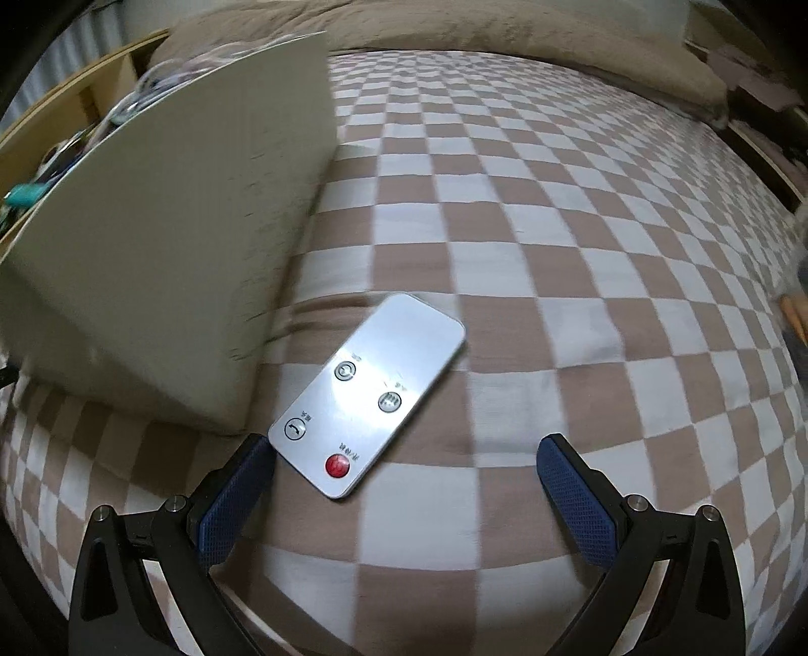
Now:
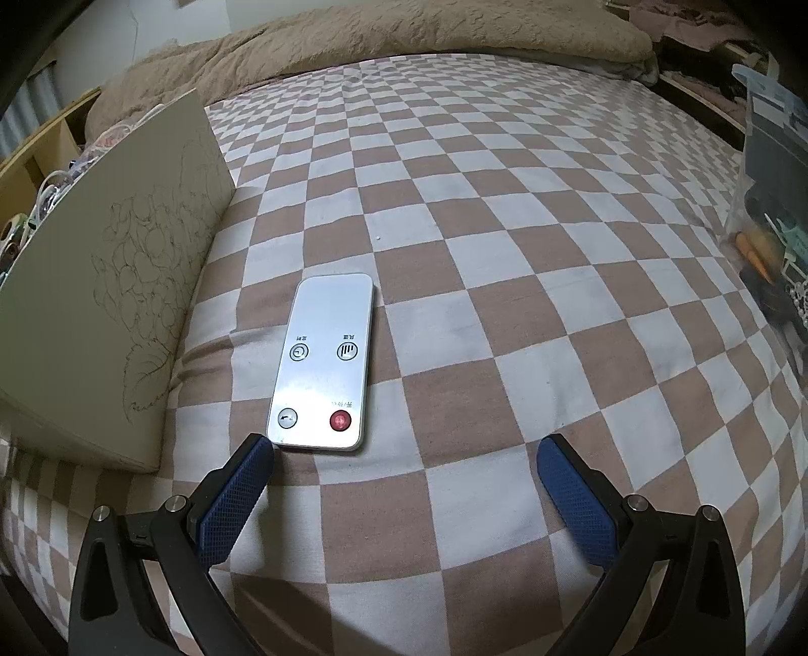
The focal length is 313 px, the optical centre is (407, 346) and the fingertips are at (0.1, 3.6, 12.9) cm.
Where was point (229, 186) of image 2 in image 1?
[335, 141]
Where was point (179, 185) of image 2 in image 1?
[286, 124]
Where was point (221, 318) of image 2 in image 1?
[349, 272]
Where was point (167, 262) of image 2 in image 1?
[276, 200]
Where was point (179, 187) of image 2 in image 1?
[287, 126]
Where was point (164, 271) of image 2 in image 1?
[273, 208]
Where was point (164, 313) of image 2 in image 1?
[274, 252]
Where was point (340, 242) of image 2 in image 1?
[479, 228]
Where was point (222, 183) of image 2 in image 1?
[331, 135]
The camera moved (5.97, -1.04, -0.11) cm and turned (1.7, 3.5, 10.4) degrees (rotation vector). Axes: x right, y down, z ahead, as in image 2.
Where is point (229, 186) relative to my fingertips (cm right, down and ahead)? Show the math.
Same point in image 1: (335, 141)
Lens distortion: too large to triangulate
Depth by eye ≈ 22.6 cm
Right of the camera ≈ -16.4 cm
Down from the camera ≈ -14.8 cm
Offset = (right, down, depth) - fingertips = (-16.4, -14.8, 22.6) - (0.1, 3.6, 12.9) = (-16.5, -18.4, 9.7) cm
If I closed now, would that point be between the fingertips? no
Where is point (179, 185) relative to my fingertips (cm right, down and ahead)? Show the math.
Same point in image 1: (286, 124)
Lens distortion: too large to triangulate
Depth by eye ≈ 14.8 cm
Right of the camera ≈ -15.5 cm
Down from the camera ≈ -11.0 cm
Offset = (right, down, depth) - fingertips = (-15.5, -11.0, 14.8) - (0.1, 3.6, 12.9) = (-15.6, -14.6, 1.9) cm
If I closed now, would that point be between the fingertips? no
